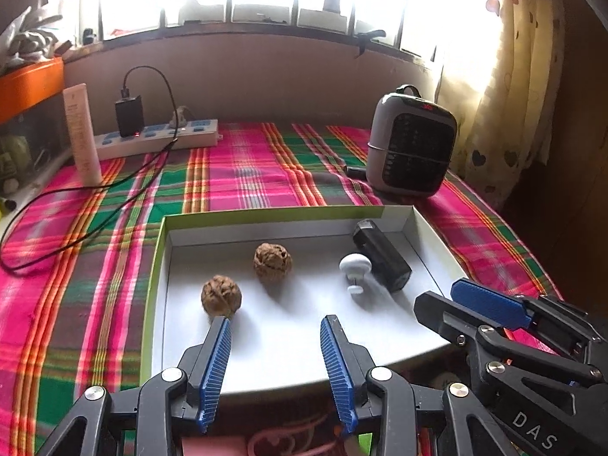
In reality, the dark brown walnut at (271, 258) is 28 mm wide.
Between the dark brown walnut at (271, 258) and the power strip, the greater distance from the camera belongs to the power strip.
